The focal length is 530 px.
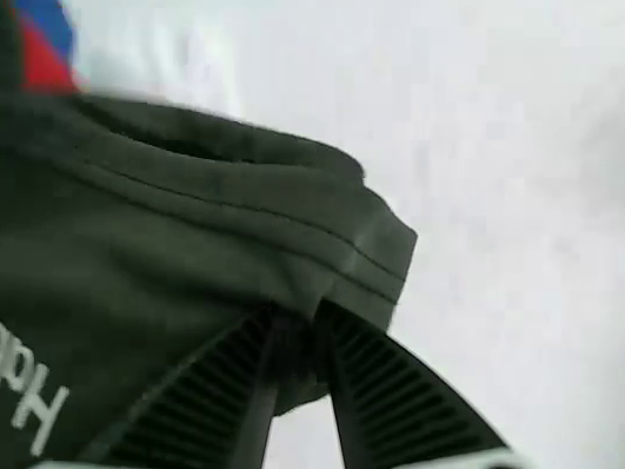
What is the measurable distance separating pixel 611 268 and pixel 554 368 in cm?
5.3

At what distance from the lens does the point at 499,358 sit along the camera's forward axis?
248 millimetres

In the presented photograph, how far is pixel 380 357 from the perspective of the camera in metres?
0.105

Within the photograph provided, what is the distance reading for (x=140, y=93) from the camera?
25.0cm

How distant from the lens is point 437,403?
9.1 cm

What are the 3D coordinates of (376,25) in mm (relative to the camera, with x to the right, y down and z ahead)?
(29, -94, 238)

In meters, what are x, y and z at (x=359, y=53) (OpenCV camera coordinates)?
(0.021, -0.082, 0.240)

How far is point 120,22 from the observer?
0.823 feet

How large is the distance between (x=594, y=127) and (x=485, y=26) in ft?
0.217

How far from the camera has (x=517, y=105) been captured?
0.234 metres

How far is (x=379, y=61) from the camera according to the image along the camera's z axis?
0.240 metres

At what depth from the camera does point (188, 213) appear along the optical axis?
162 millimetres

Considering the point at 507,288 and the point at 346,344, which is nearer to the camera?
the point at 346,344

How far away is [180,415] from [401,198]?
0.175 metres

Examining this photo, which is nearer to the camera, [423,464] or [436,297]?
[423,464]

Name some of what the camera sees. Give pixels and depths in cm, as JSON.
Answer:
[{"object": "dark shirt", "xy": [137, 258], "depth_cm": 15.9}]

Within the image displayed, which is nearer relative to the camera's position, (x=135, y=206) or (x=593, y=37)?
(x=135, y=206)

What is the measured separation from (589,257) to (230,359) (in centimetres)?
19.4
